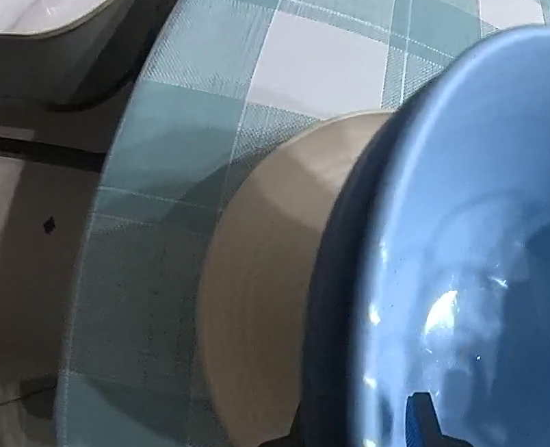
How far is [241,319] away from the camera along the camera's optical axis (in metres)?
0.161

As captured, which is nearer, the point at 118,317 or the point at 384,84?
the point at 118,317

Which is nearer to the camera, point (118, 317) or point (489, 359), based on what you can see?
point (489, 359)

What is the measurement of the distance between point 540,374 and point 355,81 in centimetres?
18.6

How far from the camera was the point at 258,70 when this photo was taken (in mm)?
227

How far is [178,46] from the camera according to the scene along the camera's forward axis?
0.222 meters

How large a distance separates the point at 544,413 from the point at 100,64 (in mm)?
469

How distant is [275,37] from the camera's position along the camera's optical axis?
0.235 m

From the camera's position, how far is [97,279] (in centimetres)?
18.3

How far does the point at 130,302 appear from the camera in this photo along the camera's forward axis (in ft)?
0.602

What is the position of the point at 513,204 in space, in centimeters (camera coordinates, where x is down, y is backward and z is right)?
(-0.9, -12.6, 8.0)

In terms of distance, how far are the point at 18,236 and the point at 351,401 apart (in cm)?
68.7

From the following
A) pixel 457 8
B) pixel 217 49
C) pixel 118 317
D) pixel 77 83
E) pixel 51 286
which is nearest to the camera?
pixel 118 317

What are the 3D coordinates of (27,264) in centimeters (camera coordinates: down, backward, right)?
(4.5, -58.5, -39.9)

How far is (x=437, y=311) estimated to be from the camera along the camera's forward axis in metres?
0.133

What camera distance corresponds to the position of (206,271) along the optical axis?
162 millimetres

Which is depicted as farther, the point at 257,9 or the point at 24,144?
the point at 24,144

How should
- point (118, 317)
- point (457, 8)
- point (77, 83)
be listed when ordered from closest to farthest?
point (118, 317) → point (457, 8) → point (77, 83)

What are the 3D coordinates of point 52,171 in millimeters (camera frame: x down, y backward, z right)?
(-99, -626, -372)

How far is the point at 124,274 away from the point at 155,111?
8.3 cm

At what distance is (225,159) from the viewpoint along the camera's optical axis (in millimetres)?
210

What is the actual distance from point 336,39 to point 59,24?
25.0 centimetres

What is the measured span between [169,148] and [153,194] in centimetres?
2.5
